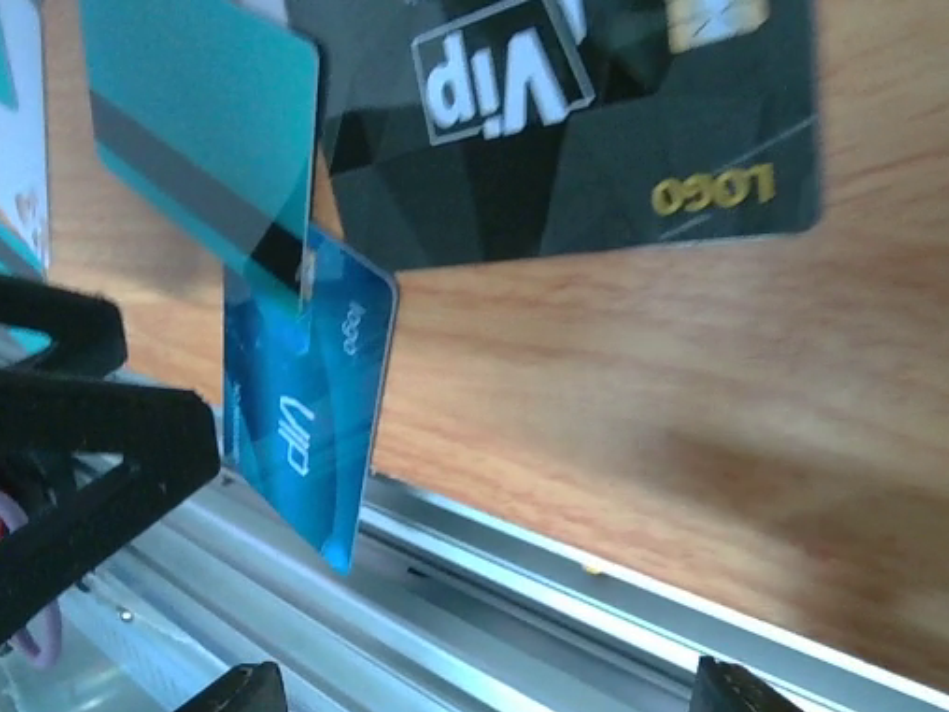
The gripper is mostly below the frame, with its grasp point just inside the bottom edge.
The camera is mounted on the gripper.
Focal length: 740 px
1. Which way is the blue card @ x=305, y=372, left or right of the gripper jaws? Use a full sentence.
To center on the blue card @ x=305, y=372, the arm must translate left.
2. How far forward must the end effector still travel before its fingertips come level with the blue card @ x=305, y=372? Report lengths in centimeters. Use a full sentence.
The forward distance from the fingertips along the gripper's pointing direction to the blue card @ x=305, y=372 is 8.1 cm.
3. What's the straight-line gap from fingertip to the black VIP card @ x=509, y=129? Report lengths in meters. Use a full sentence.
The Euclidean distance from the gripper fingertips to the black VIP card @ x=509, y=129 is 0.079 m.
